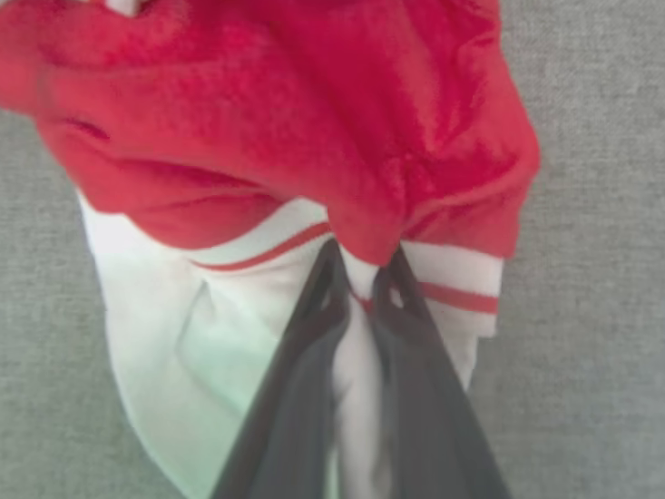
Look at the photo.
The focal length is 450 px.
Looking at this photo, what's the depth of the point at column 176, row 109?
That's 8.4 centimeters.
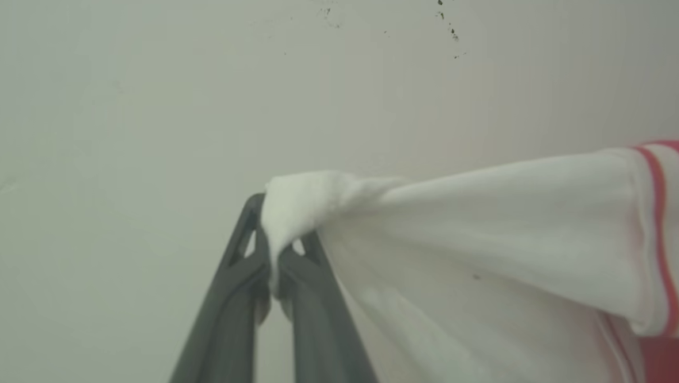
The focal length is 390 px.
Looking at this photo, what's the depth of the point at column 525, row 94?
That's 34.4 centimeters.
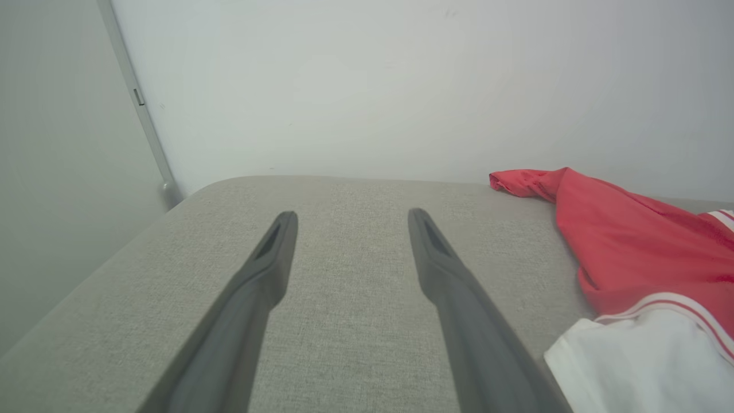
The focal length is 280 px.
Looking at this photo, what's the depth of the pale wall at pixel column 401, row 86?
That's 55.0 centimeters.
